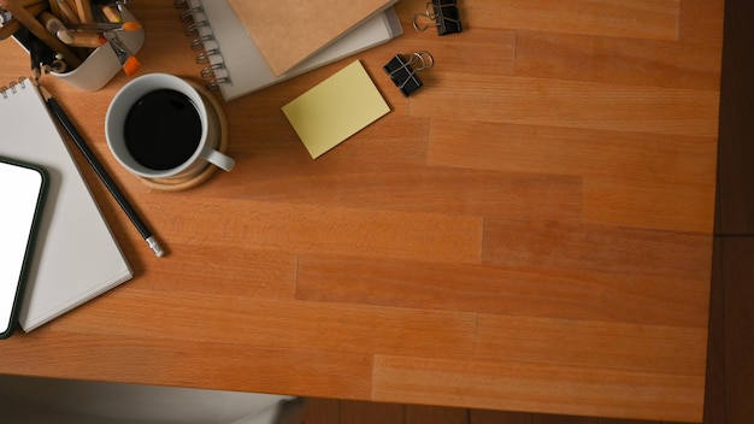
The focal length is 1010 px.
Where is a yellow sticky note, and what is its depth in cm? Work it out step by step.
Position in the image: (336, 109)
Endpoints: (296, 133), (373, 84)
Size in pixels = sqrt((373 - 296)**2 + (133 - 84)**2) = 91 px
True size ~ 7.7 cm
Depth = focal length * true size / size in pixels = 1010 * 7.7 / 91 = 85.5 cm
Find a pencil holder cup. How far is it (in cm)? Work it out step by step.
Position in the image: (104, 60)
Endpoints: (74, 86), (142, 28)
Size in pixels = sqrt((142 - 74)**2 + (86 - 28)**2) = 89 px
True size ~ 7.4 cm
Depth = focal length * true size / size in pixels = 1010 * 7.4 / 89 = 84.0 cm
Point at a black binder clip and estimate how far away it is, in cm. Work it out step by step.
Position in the image: (408, 71)
Endpoints: (393, 82), (430, 54)
Size in pixels = sqrt((430 - 393)**2 + (82 - 54)**2) = 46 px
True size ~ 3.9 cm
Depth = focal length * true size / size in pixels = 1010 * 3.9 / 46 = 85.6 cm
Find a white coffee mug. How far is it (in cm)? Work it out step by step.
Position in the image: (194, 155)
Endpoints: (110, 104), (234, 162)
Size in pixels = sqrt((234 - 110)**2 + (162 - 104)**2) = 137 px
True size ~ 10.9 cm
Depth = focal length * true size / size in pixels = 1010 * 10.9 / 137 = 80.4 cm
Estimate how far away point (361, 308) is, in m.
0.853
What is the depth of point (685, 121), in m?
0.862
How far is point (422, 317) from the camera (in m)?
0.853
